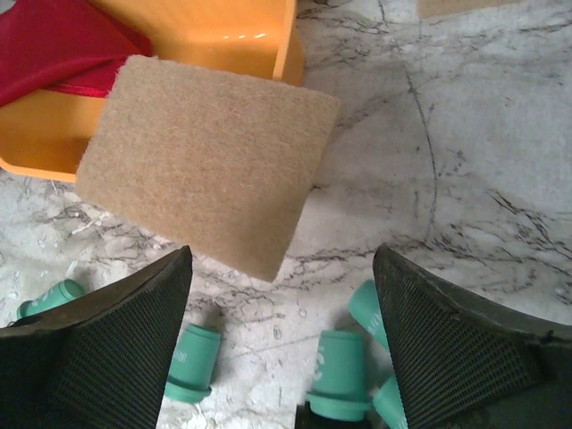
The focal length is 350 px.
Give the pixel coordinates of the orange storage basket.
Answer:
(223, 37)

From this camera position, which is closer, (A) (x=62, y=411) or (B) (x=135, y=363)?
(A) (x=62, y=411)

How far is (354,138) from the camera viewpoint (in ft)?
0.802

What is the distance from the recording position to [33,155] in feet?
0.944

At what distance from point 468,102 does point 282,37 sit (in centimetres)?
12.5

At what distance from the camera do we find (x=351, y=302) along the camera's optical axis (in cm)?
20.2

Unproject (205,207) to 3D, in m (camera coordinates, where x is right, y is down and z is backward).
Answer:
(-0.043, -0.004, -0.182)

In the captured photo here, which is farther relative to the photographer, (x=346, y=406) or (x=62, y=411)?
(x=346, y=406)

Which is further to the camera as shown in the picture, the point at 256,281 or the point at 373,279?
the point at 256,281

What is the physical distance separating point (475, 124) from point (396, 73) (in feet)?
0.210

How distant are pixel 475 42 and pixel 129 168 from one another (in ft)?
0.771

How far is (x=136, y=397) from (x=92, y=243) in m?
0.241

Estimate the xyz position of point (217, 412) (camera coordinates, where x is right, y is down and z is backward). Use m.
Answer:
(-0.048, 0.133, -0.237)

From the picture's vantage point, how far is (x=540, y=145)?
0.206m

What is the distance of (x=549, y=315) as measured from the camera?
0.619 ft

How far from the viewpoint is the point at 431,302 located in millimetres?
91

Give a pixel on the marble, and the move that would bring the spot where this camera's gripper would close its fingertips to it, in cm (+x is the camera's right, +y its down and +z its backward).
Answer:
(375, 174), offset (6.4, -4.6, -8.5)

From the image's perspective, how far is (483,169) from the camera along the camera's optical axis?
213 mm

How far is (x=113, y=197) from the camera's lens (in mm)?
204
